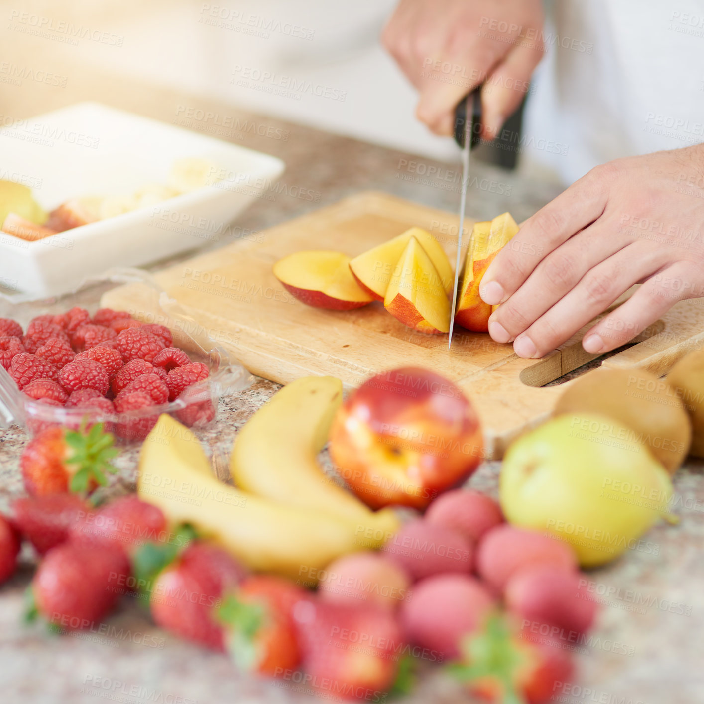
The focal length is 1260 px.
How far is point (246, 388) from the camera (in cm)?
76.8
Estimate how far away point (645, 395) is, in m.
0.63
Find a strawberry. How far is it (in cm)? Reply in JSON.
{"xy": [344, 648], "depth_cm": 49.6}
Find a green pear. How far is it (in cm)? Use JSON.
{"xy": [585, 486], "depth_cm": 56.1}
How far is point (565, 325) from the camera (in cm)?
76.0
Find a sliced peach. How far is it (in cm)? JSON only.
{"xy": [477, 268], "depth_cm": 78.4}
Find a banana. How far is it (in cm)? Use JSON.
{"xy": [246, 512], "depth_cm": 57.3}
